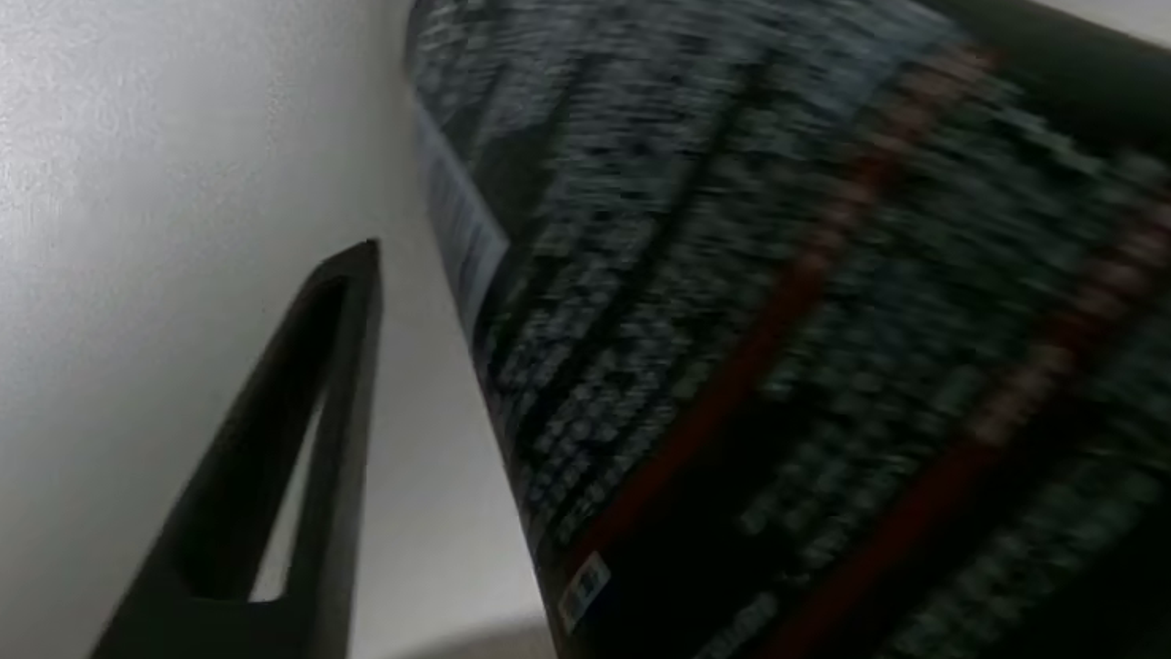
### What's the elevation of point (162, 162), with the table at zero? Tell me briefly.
Its height is 0.0 centimetres.

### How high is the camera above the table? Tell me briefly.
The camera is at 17.0 centimetres.

